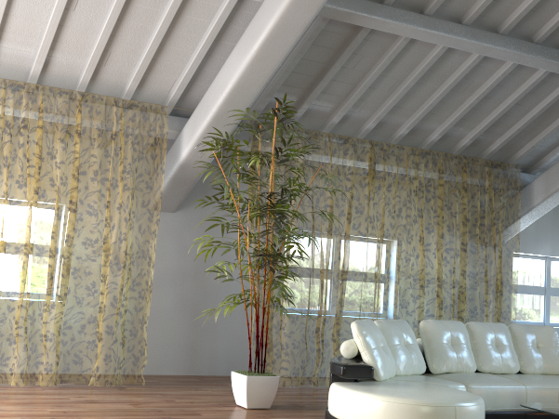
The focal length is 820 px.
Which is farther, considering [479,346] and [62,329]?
[62,329]

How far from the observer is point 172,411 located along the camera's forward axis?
627cm

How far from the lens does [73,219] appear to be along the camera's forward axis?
1935 centimetres

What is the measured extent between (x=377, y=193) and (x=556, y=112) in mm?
5034

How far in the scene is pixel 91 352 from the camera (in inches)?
508

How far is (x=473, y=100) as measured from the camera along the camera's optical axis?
8.43 meters

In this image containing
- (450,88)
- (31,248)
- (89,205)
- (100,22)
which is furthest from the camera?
(31,248)

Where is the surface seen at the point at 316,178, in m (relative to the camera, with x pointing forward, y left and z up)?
(13.22, -0.60, 0.50)

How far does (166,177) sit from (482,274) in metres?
7.91

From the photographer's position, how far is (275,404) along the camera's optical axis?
6961mm

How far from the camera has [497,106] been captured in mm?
8701

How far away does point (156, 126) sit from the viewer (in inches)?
523

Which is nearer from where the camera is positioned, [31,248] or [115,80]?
[115,80]

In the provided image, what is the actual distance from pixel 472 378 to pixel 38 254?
8.78 metres

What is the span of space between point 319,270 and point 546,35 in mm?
6464

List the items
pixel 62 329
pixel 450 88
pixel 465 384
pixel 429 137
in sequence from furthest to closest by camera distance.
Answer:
pixel 62 329 → pixel 429 137 → pixel 450 88 → pixel 465 384

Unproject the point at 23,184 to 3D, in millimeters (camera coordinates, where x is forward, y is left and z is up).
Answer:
(13534, 4184, 415)

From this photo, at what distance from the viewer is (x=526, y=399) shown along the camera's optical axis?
6.35 metres

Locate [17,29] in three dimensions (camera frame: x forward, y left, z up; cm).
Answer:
(671, 215, 148)

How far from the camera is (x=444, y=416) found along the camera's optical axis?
16.4 feet

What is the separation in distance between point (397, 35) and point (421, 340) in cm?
276

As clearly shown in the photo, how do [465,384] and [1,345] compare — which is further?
[1,345]

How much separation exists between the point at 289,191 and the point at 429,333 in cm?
158
